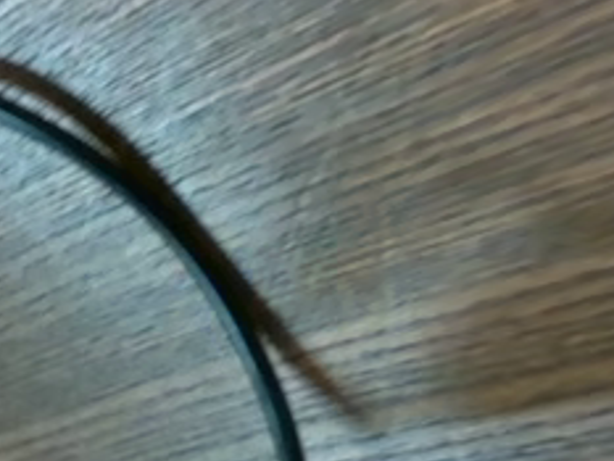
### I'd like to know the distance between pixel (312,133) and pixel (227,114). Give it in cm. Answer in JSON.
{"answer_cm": 1.1}

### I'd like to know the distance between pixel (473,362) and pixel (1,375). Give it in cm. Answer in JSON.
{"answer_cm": 7.5}

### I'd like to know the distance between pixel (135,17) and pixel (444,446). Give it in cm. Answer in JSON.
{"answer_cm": 6.6}

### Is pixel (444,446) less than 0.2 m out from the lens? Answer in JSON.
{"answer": true}

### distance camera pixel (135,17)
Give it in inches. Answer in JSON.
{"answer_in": 4.1}

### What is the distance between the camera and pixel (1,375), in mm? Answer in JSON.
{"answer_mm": 132}

